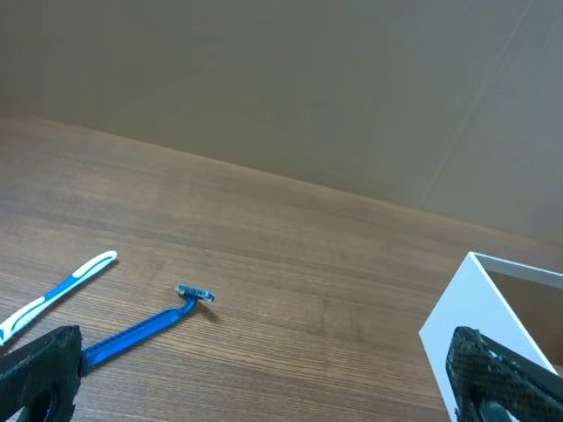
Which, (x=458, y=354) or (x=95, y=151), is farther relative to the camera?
(x=95, y=151)

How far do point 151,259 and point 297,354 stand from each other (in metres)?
0.17

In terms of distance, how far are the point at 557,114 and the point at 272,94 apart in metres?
0.42

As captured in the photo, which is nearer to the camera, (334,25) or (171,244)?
(171,244)

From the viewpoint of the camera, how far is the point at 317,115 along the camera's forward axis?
0.58 m

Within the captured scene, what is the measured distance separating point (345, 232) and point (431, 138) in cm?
21.6

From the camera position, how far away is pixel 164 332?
303 millimetres

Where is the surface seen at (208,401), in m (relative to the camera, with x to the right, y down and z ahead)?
(-0.051, 0.133, 0.263)

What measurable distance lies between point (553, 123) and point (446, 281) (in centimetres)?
31.5

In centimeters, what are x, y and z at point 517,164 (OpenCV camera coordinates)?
(37.5, -7.4, 61.5)

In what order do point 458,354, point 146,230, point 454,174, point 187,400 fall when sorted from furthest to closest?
point 454,174, point 146,230, point 187,400, point 458,354

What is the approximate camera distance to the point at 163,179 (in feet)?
1.71

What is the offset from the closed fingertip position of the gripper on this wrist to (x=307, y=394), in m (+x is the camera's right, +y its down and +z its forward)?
(0.024, 0.106, 0.195)

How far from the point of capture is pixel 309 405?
282 millimetres

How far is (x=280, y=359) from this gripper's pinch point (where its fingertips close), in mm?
234

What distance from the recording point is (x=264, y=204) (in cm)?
53.4

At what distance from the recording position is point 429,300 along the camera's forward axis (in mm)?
438

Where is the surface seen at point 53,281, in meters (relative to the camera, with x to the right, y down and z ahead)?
(-0.196, 0.061, 0.317)

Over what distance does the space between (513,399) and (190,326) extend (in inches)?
10.92

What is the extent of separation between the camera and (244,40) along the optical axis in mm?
535

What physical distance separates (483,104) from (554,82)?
9.6 cm

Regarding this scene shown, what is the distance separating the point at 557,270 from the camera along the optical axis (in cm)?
59.4

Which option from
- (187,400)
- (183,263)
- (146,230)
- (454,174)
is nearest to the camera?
(187,400)

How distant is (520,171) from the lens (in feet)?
2.04

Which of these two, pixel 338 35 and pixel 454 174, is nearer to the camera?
pixel 338 35

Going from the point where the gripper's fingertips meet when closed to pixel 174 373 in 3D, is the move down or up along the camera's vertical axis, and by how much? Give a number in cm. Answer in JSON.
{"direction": "down", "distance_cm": 8.5}

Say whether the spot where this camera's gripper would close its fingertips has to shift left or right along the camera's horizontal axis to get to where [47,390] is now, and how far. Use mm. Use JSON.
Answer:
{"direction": "left", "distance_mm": 46}
